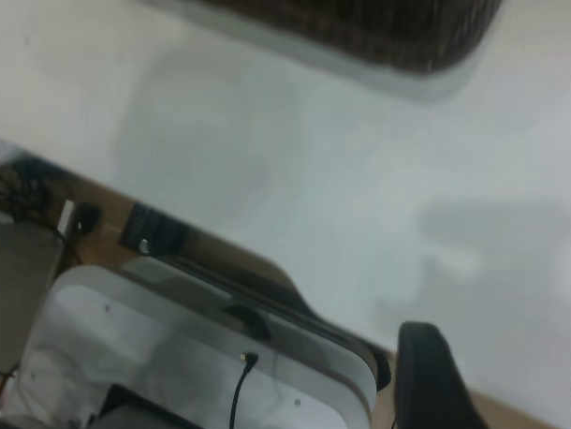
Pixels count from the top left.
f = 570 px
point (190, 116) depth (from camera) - 0.45 m
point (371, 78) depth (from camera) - 0.42 m
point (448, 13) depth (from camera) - 0.35 m
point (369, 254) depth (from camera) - 0.43 m
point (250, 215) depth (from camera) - 0.45 m
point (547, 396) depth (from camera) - 0.40 m
